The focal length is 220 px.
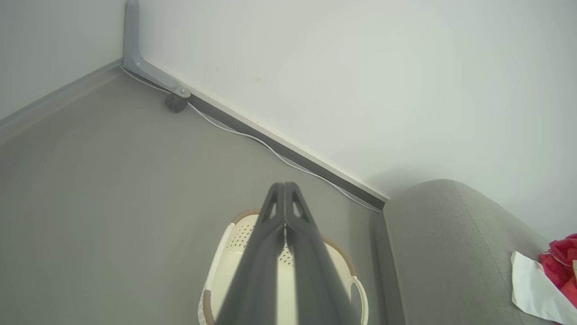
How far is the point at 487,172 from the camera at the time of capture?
77.4 cm

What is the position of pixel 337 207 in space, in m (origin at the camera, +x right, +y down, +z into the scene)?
(0.184, 0.138, 0.855)

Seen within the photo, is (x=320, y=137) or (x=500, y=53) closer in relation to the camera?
(x=500, y=53)

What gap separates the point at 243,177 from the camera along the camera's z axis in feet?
2.329

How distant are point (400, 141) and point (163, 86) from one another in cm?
80.3

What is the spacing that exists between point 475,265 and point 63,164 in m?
0.939

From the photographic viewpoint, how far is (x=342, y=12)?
53.3 centimetres

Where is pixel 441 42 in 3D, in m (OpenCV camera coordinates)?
(0.380, -0.325, 0.536)

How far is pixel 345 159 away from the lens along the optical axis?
848 millimetres

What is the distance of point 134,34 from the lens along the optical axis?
608 millimetres

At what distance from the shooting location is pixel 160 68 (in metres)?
0.715

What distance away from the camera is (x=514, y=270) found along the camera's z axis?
426 millimetres

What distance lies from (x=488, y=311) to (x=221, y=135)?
0.828m

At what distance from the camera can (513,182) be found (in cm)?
77.8

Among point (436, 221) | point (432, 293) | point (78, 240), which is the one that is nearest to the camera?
point (78, 240)

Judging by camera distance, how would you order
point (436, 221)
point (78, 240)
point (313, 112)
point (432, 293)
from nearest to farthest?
1. point (78, 240)
2. point (432, 293)
3. point (436, 221)
4. point (313, 112)

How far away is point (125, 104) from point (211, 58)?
29.8 centimetres

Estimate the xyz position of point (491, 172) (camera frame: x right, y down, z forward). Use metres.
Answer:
(0.729, 0.003, 0.770)

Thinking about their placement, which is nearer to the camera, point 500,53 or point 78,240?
point 78,240

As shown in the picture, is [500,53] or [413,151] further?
[413,151]

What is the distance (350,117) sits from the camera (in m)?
0.725

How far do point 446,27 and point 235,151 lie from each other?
67.8 cm

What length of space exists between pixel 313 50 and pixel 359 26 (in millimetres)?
129
